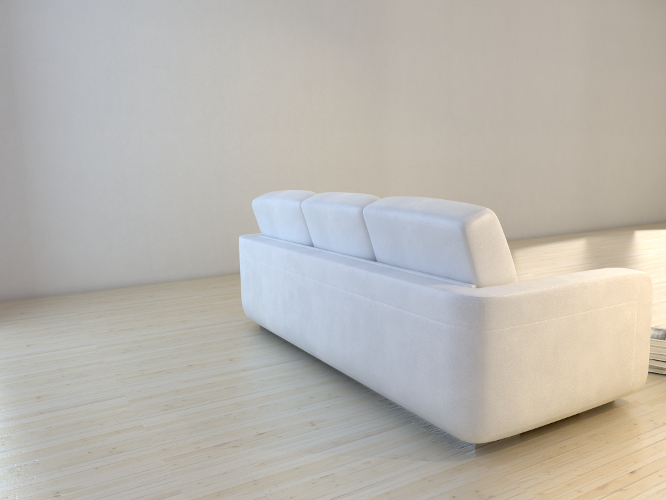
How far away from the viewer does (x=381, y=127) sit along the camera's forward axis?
20.0ft

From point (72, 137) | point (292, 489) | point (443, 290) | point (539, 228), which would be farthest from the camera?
point (539, 228)

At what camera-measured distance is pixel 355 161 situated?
19.6ft

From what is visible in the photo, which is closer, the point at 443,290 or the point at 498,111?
the point at 443,290

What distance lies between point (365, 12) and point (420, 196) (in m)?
2.02

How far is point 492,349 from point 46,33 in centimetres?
425

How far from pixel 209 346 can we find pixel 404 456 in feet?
5.23

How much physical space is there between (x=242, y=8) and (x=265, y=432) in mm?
4199

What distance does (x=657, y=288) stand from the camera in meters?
4.40

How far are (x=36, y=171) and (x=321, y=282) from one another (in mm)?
3039

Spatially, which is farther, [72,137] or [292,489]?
[72,137]

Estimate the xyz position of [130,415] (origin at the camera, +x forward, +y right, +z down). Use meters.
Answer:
(2.36, -0.83, 0.67)

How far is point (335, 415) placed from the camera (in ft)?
7.57

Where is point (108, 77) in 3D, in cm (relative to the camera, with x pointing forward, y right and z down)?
(471, -183, -141)

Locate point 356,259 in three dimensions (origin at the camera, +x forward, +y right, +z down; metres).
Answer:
(2.58, 0.10, 0.04)

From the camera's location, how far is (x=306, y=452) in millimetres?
2021

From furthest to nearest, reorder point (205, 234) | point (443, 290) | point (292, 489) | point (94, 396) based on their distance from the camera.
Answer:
1. point (205, 234)
2. point (94, 396)
3. point (443, 290)
4. point (292, 489)

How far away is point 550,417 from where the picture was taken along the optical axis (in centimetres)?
203

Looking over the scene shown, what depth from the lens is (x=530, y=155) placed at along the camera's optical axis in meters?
7.27

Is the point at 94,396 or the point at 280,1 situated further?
the point at 280,1

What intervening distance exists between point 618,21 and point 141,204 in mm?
6799

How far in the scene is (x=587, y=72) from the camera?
7637 millimetres

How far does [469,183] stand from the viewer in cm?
681
